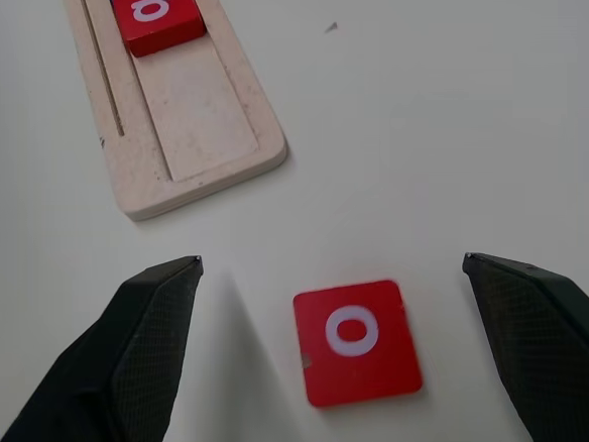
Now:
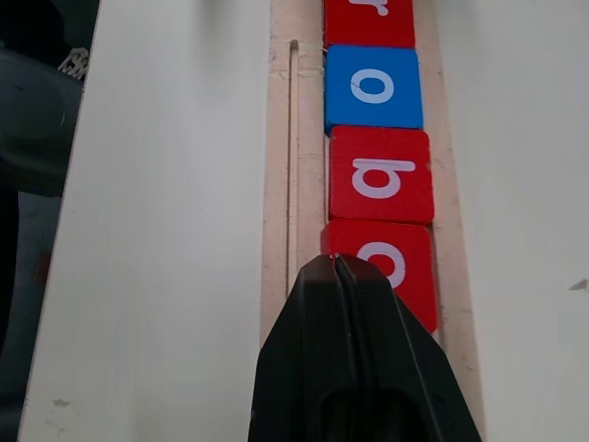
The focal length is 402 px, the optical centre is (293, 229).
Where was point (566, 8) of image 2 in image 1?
out of view
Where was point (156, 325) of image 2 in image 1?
[32, 189]
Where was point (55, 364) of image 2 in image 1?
out of view
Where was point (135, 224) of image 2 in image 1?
out of view
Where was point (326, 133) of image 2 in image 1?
[114, 8]
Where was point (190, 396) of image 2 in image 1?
[74, 224]
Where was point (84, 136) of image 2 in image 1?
out of view
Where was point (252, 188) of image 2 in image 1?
[78, 72]
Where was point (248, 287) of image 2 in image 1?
[96, 135]
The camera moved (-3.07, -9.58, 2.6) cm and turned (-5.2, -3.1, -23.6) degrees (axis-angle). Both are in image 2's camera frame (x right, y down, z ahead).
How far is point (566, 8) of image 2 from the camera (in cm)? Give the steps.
In image 1: out of view, so can't triangulate
Depth ≈ 16.3 cm
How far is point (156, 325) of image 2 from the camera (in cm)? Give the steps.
In image 1: (32, 189)
Lens distortion: small
Corrected for the turn = (32, 189) rotated by (5.2, 3.1, 23.6) degrees = (100, 58)
Shift in y = 58 - 325 = -267 px
Pixels from centre = 58 - 229 = -171 px
Depth = (focal length · move down - pixels from centre · move ahead) / shift = (402 · (-9.58) - (-171) · 2.6) / (-267) = (-3851.16 - (-444.6)) / (-267) = -3406.56 / (-267) = 12.8 cm
